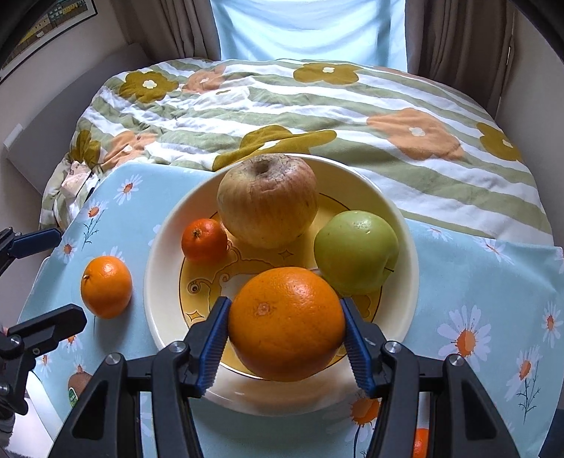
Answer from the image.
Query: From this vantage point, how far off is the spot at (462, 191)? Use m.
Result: 0.402
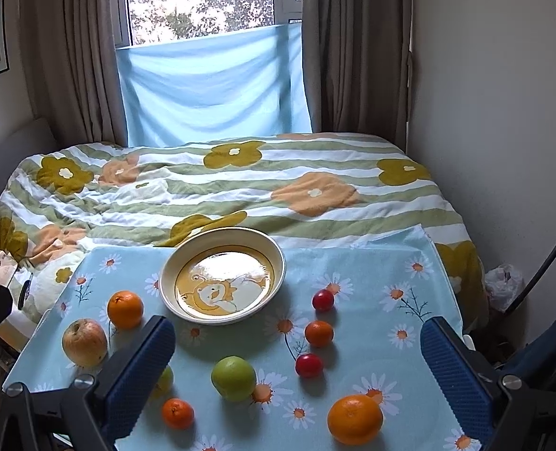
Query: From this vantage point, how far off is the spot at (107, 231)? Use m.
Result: 0.924
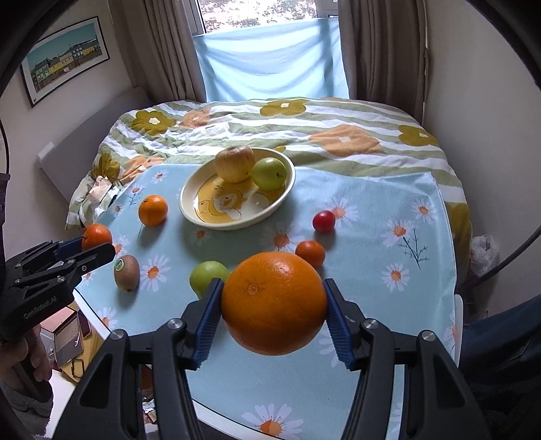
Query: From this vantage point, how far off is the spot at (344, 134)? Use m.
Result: 0.759
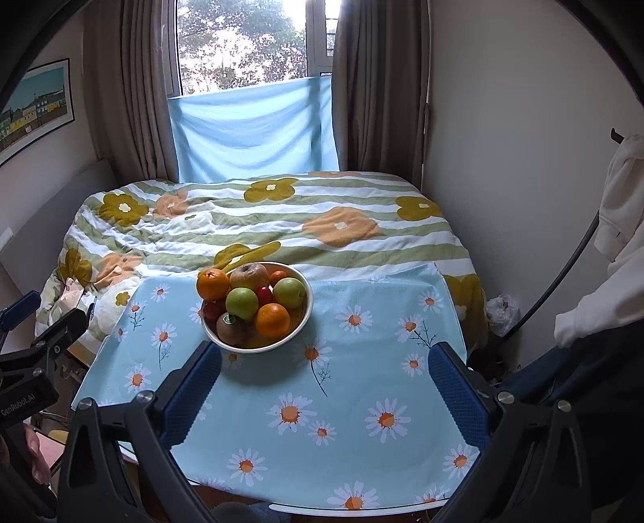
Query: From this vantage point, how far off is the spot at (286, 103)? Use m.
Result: 1.268
